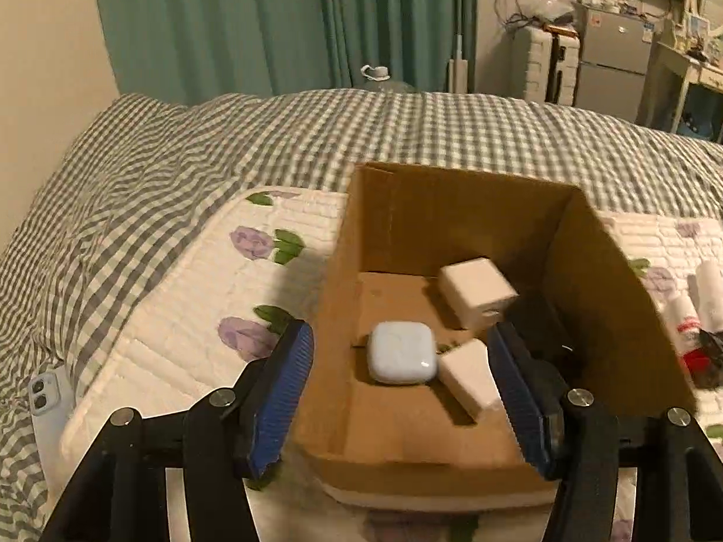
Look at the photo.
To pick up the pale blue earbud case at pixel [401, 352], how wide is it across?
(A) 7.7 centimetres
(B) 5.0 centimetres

(B) 5.0 centimetres

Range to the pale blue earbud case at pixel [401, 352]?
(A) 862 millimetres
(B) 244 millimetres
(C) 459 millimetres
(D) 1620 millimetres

(B) 244 millimetres

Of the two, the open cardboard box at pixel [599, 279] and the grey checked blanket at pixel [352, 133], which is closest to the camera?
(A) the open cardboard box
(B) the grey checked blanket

(A) the open cardboard box

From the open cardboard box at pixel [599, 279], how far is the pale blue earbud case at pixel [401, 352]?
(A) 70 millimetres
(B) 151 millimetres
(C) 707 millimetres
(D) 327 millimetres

(B) 151 millimetres

